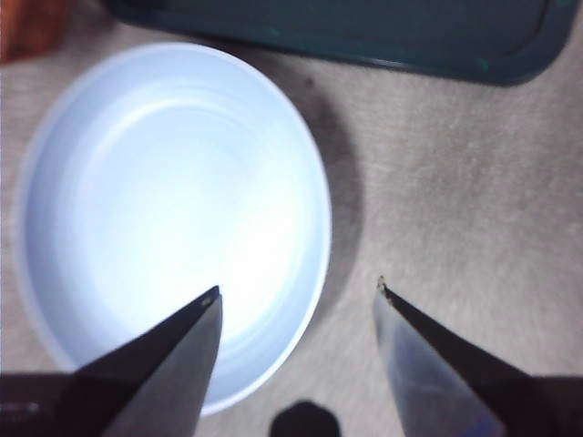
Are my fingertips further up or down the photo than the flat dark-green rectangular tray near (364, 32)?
Down
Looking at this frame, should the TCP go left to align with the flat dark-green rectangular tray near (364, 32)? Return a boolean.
False
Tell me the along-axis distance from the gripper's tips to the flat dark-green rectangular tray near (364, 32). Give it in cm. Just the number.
13
